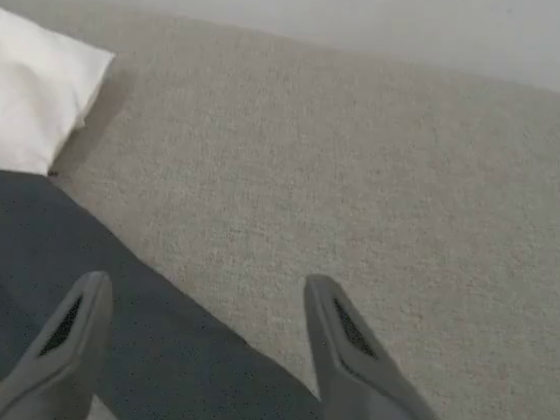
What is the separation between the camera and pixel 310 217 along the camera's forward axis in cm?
24.9

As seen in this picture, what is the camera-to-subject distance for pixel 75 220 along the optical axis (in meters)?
0.19

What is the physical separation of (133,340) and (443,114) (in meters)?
0.25

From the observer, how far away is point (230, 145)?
26.5cm

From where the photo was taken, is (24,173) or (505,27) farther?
(505,27)

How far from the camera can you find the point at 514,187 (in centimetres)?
30.4

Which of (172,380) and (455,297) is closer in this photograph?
(172,380)

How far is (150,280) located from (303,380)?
2.80 inches

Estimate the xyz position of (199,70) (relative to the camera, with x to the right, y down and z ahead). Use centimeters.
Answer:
(-4.9, -8.4, 30.2)

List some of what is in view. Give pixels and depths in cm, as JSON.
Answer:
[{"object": "sleeve", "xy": [190, 410], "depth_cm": 16.3}]

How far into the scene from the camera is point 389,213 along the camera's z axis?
0.869 ft

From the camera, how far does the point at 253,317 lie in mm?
208

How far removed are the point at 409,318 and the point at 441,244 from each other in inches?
1.92

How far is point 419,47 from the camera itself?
48.4cm

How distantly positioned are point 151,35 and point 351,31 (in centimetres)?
21.9

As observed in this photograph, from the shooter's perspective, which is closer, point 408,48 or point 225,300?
point 225,300

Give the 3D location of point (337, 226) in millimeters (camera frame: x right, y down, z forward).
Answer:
(27, 8, 250)

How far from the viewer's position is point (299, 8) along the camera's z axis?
0.46m
